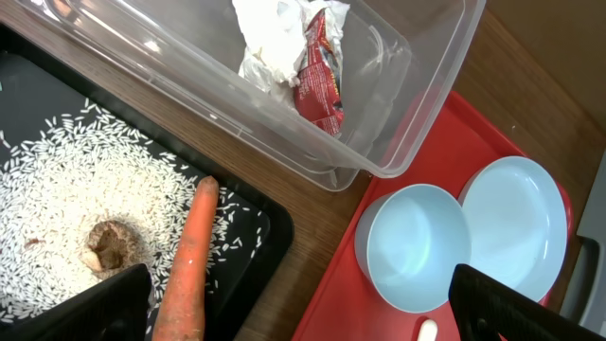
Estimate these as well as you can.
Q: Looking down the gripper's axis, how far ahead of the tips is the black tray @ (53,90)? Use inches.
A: 6.4 inches
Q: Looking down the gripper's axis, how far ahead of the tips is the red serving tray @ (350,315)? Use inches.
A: 5.6 inches
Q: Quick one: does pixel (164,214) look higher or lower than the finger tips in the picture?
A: higher
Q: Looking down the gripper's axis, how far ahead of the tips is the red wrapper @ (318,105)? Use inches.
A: 7.1 inches
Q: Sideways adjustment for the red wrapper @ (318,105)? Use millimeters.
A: right 13 millimeters
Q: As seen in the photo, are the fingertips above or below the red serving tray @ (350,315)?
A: above
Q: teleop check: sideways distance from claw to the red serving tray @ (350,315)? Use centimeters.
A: right 4.8 centimeters
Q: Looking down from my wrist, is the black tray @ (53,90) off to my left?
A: yes
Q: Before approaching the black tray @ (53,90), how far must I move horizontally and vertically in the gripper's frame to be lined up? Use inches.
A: left 7.5 inches, up 1.0 inches
